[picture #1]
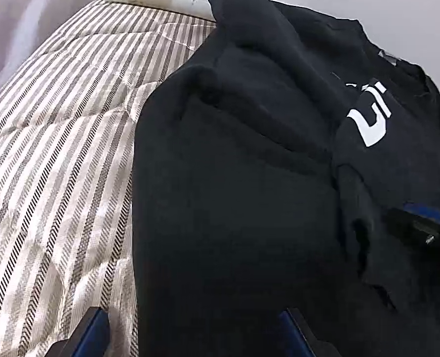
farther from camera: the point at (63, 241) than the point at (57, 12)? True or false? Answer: False
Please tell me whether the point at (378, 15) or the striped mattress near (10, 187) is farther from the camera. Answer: The point at (378, 15)
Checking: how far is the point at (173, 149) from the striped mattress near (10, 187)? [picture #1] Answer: Roughly 89 millimeters
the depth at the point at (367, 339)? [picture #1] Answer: Roughly 113 millimeters
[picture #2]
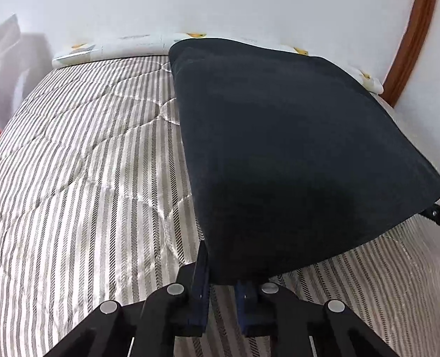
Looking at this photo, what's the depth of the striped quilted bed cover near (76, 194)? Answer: Roughly 150 millimeters
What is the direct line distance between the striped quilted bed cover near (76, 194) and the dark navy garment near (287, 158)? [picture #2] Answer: Roughly 162 millimeters
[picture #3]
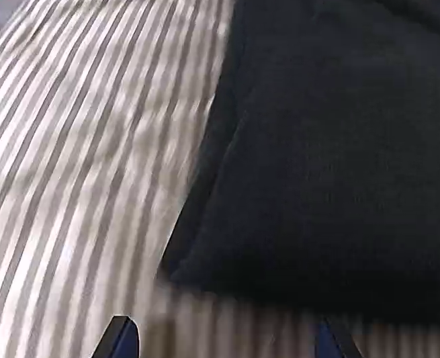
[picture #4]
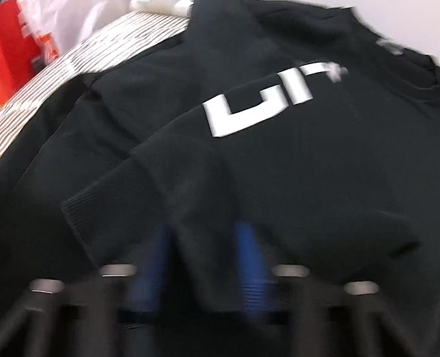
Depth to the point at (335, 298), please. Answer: Roughly 65 millimeters
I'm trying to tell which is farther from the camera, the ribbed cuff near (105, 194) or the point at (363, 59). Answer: The point at (363, 59)
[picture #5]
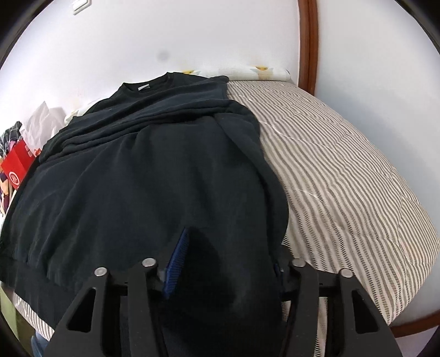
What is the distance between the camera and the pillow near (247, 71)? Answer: Roughly 481 millimeters
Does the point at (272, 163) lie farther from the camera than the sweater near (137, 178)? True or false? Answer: True
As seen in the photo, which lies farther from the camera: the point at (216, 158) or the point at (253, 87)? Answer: The point at (253, 87)
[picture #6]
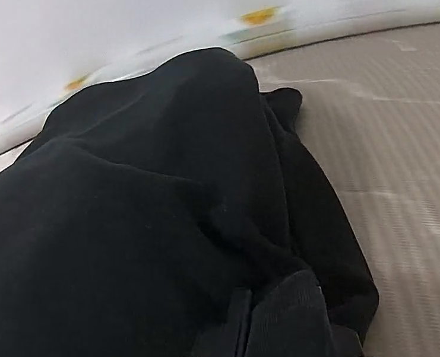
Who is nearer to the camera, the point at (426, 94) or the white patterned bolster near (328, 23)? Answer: The point at (426, 94)
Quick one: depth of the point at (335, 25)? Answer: Roughly 364 millimeters
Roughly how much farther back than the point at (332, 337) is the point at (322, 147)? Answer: Roughly 147 millimeters
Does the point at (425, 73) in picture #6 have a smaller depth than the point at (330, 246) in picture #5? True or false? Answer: False
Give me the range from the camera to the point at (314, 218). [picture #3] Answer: Roughly 164 millimeters
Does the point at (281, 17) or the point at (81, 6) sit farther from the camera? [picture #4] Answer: The point at (81, 6)
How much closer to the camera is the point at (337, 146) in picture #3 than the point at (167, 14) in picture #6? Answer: 237 millimeters
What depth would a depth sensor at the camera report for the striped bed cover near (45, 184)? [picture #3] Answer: Roughly 169 millimeters
